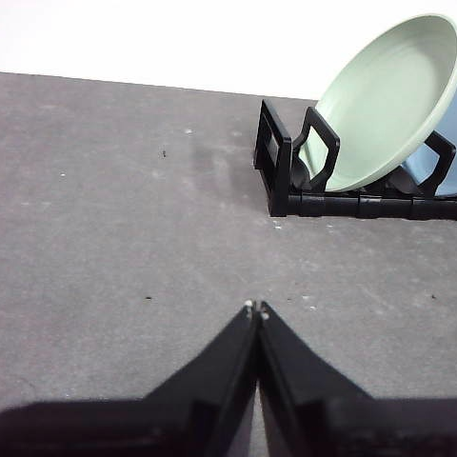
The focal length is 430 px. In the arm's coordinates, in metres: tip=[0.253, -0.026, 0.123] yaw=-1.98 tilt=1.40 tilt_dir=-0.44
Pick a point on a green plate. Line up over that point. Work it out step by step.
Green plate: pixel (389, 101)
Where the gripper would land: below the image
Gap right in the image ≈ 0.144 m
Gap up in the image ≈ 0.359 m
Image right, in the arm's axes = (cos(yaw), sin(yaw)) = (cos(-1.98), sin(-1.98)) = (-0.398, -0.917)
Image up, in the arm's axes = (-sin(yaw), cos(yaw)) = (0.917, -0.398)
Move = gap right · image right + gap up · image up = 0.144 · (-0.398, -0.917) + 0.359 · (0.917, -0.398) = (0.272, -0.275) m
New position = tip + move = (0.253, -0.026) + (0.272, -0.275) = (0.525, -0.301) m
Length of the move = √(0.272² + (-0.275)²) = 0.387 m
Lined up to begin with (within 0.02 m)? 0.387 ≥ 0.02, so no
